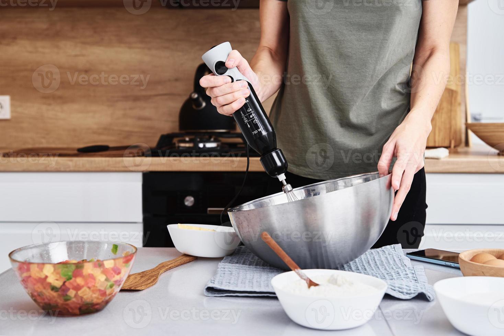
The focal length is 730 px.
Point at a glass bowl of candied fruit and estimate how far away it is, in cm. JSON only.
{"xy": [73, 273], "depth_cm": 115.5}
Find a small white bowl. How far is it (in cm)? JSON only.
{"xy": [328, 305], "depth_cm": 111.1}
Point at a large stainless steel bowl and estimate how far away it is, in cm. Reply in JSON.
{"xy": [319, 220], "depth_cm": 129.2}
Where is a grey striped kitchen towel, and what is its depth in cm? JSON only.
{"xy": [370, 262], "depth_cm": 145.2}
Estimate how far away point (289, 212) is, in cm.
128.9
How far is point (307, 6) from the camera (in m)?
1.880
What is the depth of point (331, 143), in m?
1.904
